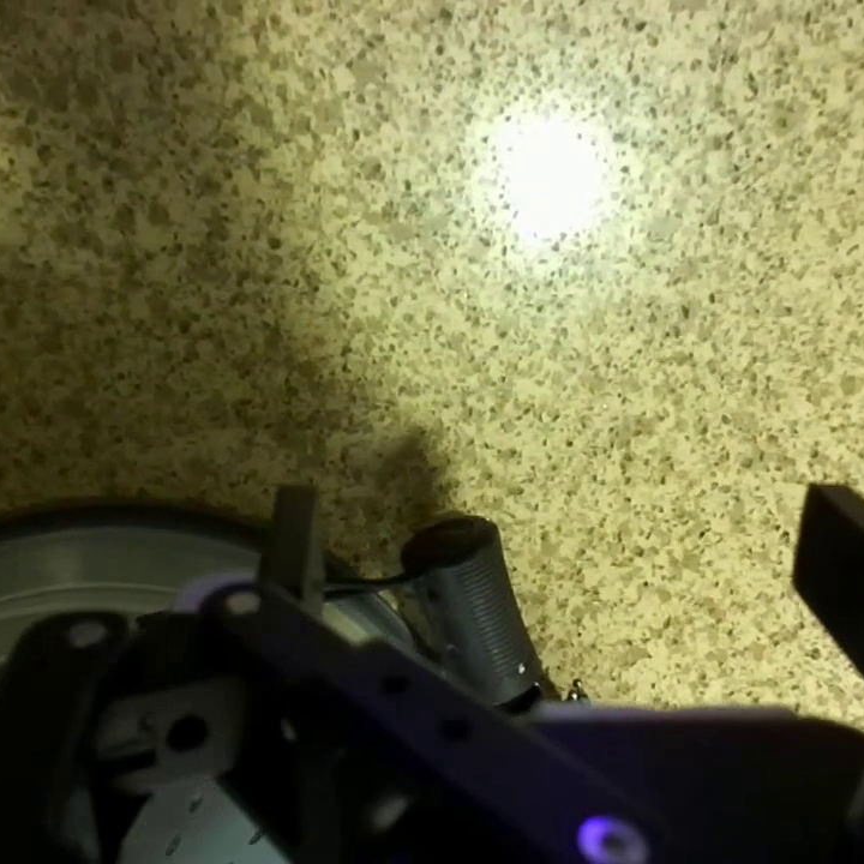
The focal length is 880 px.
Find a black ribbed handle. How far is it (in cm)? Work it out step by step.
Location: (468, 601)
Endpoints: (430, 626), (515, 600)
Apparent size = sqrt((515 - 430)^2 + (626 - 600)^2) = 89 px
Actual size: about 3.0 cm
Distance = focal length * actual size / apparent size = 880 * 3.0 / 89 = 29.7 cm
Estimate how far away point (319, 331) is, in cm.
30.6
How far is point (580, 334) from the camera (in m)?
0.316
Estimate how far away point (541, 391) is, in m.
0.319
